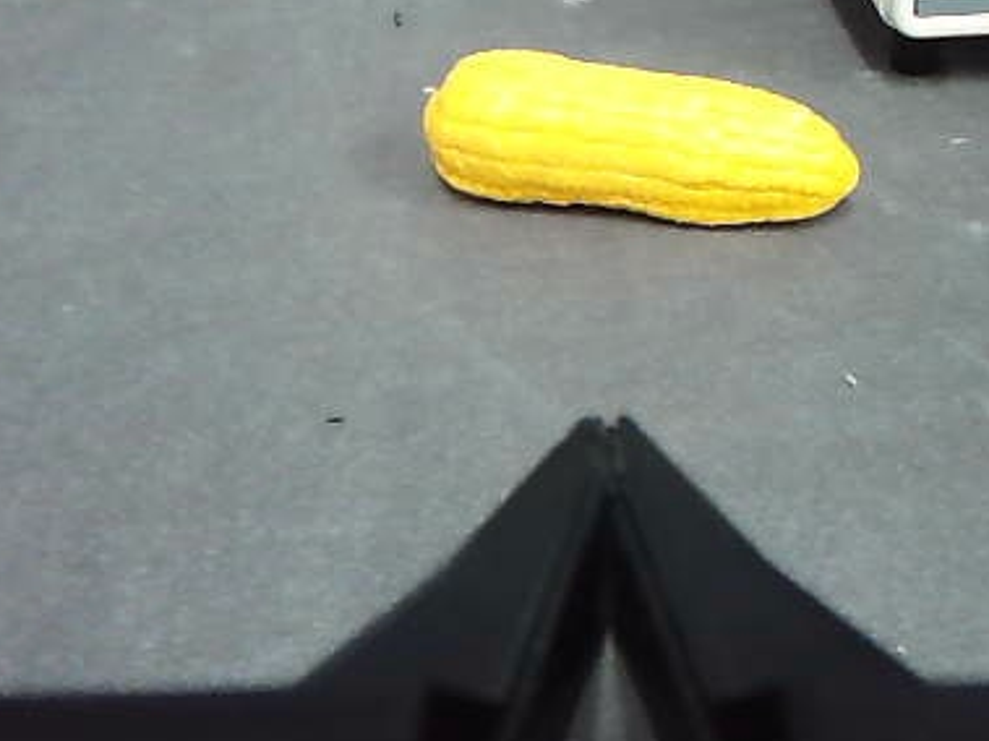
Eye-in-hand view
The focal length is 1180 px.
would the yellow corn cob be more than 9 centimeters across
Answer in JSON. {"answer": false}
What is the length of the yellow corn cob at its widest or tallest, whichever is longer? Measure in cm. Answer in JSON. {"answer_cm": 13.4}
Can you tell how far the yellow corn cob is from the camera? Measure in cm. Answer in JSON. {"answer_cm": 35.5}
